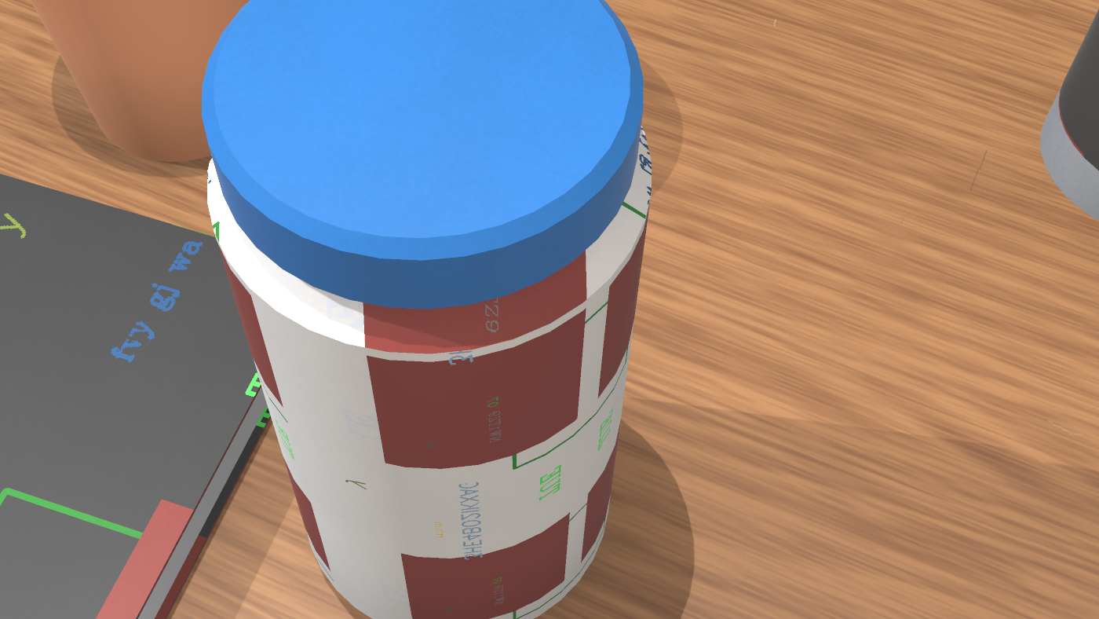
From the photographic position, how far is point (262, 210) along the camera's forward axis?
0.564 ft

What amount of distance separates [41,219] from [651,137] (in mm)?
157

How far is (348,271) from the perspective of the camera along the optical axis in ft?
0.565

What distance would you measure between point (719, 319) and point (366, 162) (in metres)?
0.167

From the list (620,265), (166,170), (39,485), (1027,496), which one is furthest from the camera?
(166,170)

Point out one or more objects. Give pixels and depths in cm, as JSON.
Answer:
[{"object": "jar", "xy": [436, 281], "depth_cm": 17.2}]

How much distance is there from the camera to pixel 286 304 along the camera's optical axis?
0.184 meters

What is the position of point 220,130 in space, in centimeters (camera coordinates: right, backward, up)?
(-4.4, -17.7, 2.4)

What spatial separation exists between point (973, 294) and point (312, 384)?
0.196 metres

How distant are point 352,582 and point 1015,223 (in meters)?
0.195

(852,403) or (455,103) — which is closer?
(455,103)

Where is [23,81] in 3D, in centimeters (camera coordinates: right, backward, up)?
(-14.5, -36.5, 6.3)

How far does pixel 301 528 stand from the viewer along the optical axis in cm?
29.3

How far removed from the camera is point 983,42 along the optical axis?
0.382 metres

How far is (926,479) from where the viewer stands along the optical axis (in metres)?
0.303

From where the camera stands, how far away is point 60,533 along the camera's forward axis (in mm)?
275

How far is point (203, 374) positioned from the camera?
297 millimetres
